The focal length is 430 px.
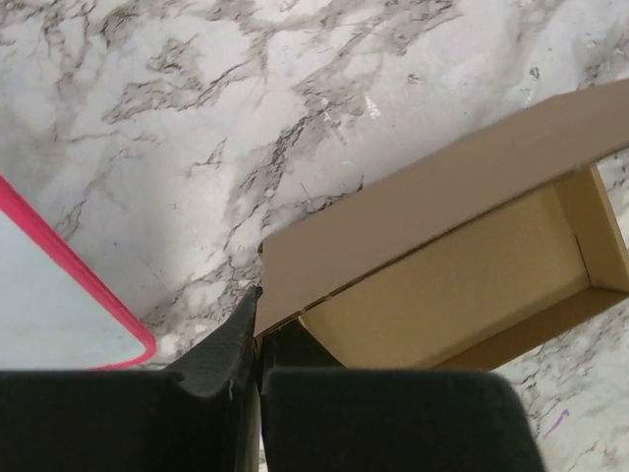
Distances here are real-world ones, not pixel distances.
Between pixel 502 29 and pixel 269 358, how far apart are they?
28.0 centimetres

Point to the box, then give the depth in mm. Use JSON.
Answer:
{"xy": [449, 276], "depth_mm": 286}

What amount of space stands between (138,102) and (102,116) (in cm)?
2.3

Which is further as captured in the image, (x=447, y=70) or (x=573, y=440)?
(x=573, y=440)

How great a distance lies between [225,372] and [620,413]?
0.364m

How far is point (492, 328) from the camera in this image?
0.975 feet

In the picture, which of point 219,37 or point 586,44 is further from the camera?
point 586,44

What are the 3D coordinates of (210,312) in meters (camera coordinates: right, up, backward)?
(-0.068, -0.050, -0.274)

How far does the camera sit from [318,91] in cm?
26.7

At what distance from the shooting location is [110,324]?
19.7 centimetres

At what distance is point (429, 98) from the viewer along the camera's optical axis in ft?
0.910

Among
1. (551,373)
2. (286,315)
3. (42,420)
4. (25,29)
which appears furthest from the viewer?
(551,373)

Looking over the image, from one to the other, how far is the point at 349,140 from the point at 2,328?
0.698ft

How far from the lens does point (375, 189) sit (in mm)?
254

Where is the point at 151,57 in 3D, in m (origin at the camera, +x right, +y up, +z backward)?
(-0.099, 0.108, -0.251)

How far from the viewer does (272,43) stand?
0.260 m

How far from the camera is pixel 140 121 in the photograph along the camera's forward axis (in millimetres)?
255

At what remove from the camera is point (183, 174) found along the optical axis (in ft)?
0.859
